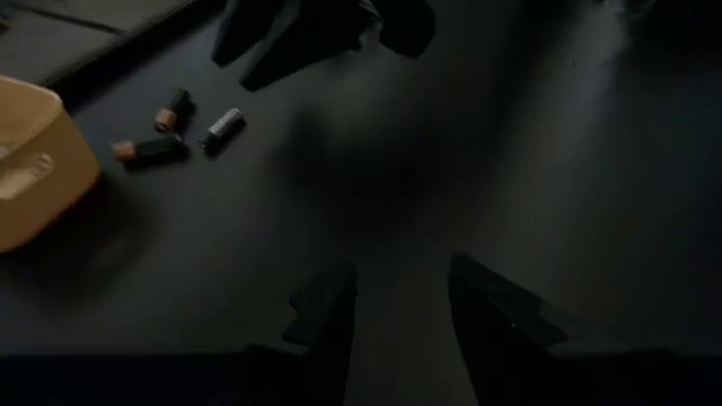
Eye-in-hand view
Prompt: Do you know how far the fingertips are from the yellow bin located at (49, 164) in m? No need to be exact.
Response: 0.24 m.

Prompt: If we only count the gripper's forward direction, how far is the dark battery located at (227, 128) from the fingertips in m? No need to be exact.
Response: 0.19 m.

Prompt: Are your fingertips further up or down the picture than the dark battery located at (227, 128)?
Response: Down.

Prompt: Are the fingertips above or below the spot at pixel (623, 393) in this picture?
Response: Above.

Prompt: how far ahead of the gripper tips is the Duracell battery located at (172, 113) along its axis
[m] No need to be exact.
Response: 0.21 m.

